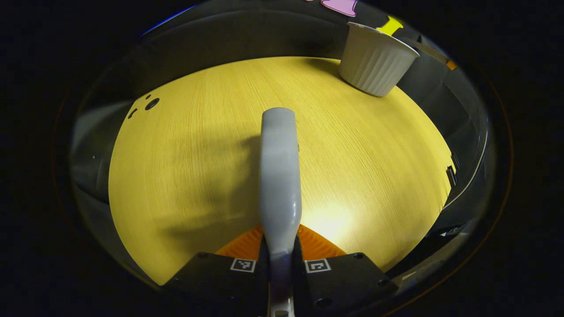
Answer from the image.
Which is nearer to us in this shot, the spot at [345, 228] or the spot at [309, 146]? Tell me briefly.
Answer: The nearer one is the spot at [345, 228].
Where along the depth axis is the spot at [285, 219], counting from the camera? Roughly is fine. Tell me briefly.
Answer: Estimated at 97 mm.
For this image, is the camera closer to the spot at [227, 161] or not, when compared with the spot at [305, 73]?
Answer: yes
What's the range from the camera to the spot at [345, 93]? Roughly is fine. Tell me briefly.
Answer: Depth: 280 mm.
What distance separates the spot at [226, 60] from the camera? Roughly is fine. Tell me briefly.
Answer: The depth is 291 mm.
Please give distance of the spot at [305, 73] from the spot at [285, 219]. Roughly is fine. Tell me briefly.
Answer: Just about 379 mm.
